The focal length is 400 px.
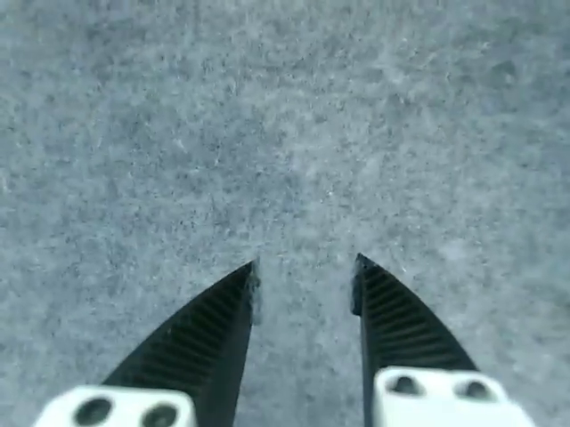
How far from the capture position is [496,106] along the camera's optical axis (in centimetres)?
13.8

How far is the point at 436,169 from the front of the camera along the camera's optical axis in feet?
0.47

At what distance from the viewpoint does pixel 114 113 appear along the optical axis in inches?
6.67

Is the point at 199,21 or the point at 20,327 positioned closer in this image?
the point at 199,21

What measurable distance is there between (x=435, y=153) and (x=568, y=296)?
68mm

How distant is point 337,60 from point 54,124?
125mm

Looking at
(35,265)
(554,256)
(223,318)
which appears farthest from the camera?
(35,265)

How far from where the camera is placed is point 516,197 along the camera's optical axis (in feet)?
0.46

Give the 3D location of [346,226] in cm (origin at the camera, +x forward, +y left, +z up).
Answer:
(15.5, -2.4, -0.5)

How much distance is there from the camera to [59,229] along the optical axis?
18.4cm

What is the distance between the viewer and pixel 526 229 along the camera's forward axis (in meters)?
0.14

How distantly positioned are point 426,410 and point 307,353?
101 mm

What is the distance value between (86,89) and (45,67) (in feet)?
0.07

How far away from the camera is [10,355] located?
7.94 inches

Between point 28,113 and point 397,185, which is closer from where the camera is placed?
point 397,185

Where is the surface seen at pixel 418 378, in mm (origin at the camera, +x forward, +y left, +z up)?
(77, -25, -31)

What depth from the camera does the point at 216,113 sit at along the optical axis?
160 millimetres

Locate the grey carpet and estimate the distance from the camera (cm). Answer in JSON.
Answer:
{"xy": [266, 107], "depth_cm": 15.5}
